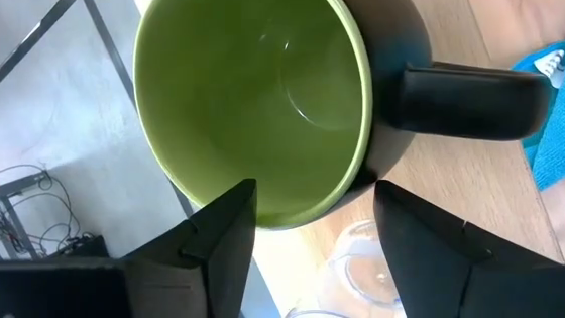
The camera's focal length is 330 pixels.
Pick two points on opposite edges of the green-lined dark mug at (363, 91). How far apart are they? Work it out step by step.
True size ≈ 12.7 cm
Opposite edges: (136, 91), (548, 91)
Apparent size = 548 − 136 = 412 px
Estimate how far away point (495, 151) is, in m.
0.167
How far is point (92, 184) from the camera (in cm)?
199.6
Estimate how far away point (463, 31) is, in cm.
15.9
